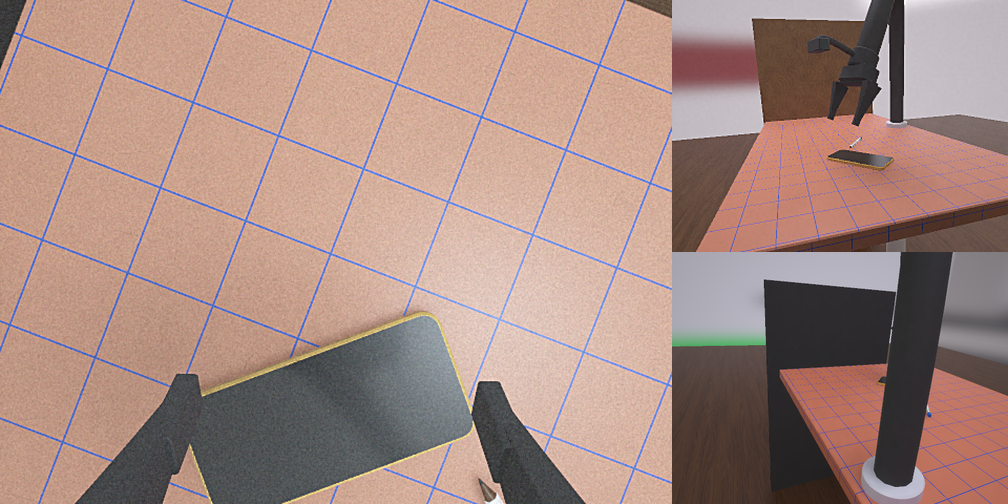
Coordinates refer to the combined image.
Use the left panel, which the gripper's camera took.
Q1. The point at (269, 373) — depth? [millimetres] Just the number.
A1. 247

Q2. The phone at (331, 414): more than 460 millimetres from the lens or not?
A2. no

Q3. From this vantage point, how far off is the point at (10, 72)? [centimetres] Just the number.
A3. 25.2

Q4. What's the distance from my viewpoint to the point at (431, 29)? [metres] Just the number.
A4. 0.253

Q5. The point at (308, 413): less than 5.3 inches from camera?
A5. no

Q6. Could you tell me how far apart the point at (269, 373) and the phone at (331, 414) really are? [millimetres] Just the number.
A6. 42

